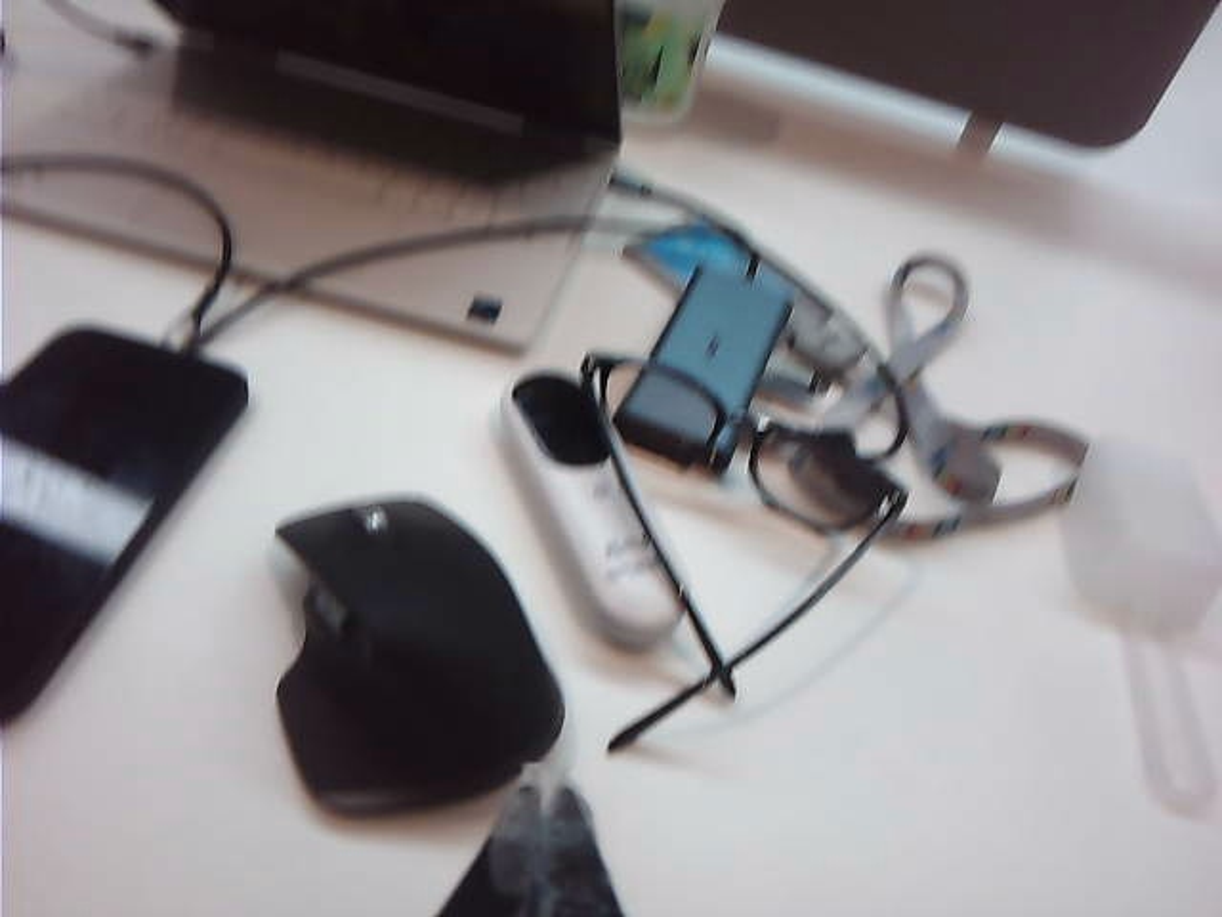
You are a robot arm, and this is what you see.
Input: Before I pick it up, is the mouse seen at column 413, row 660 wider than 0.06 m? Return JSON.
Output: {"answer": true}
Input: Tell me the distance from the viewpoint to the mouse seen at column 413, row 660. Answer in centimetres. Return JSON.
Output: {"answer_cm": 24.9}
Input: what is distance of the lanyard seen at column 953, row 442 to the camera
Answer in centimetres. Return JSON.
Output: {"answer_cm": 40.4}
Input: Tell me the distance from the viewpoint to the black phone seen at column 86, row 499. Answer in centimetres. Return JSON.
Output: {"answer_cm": 30.7}
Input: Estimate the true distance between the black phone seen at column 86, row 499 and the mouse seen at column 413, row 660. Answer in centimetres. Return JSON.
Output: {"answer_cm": 14.7}
